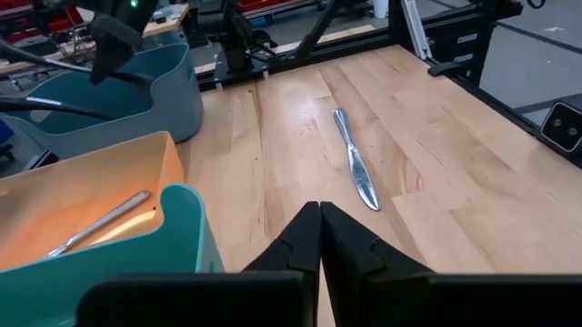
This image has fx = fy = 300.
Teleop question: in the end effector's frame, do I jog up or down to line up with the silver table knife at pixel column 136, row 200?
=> Down
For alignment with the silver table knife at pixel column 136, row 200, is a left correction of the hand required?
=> Yes
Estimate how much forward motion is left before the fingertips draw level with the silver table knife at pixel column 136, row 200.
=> 26.7 cm
